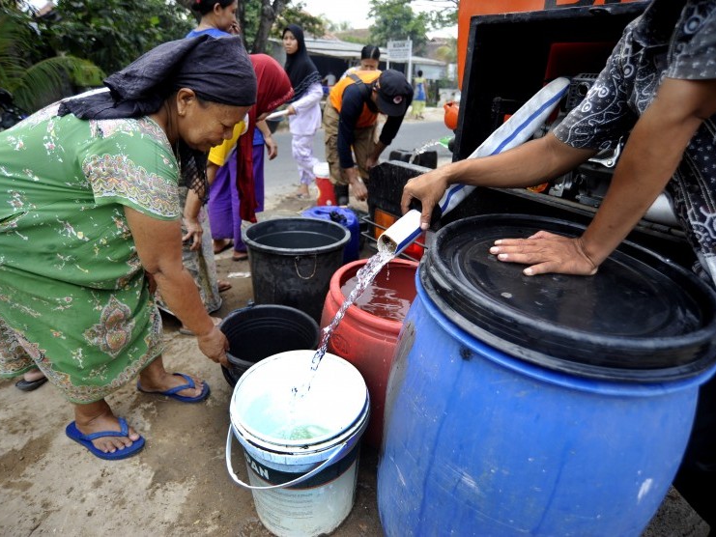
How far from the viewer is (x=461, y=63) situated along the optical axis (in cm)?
303

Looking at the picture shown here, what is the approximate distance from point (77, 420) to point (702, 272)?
272cm

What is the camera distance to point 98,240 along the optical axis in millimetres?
1688

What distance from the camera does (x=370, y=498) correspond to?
6.38ft

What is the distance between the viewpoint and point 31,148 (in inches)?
61.2

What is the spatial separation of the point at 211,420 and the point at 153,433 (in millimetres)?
293

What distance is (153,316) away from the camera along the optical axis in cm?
217

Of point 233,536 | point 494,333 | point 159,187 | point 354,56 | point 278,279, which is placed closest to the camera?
point 494,333

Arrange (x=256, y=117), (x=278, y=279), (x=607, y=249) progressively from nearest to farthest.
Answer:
(x=607, y=249), (x=278, y=279), (x=256, y=117)

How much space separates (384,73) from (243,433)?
345 cm

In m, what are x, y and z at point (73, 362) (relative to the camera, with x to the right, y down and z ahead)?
(-1.25, 0.41, 1.86)

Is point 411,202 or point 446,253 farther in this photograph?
point 411,202

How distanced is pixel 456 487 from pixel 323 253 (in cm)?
171

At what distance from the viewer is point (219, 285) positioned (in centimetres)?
362

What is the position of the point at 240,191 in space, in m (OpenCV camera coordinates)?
(-0.98, -0.64, 3.50)

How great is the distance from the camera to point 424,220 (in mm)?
1518

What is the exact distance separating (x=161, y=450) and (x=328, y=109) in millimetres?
3944

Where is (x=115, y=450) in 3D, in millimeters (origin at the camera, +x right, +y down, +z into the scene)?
(-1197, 898, 2084)

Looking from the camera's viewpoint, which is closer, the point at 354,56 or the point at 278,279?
the point at 278,279

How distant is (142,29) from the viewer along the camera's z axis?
26.5ft

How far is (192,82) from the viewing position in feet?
5.04

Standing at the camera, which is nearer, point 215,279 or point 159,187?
point 159,187

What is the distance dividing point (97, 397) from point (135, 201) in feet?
3.69
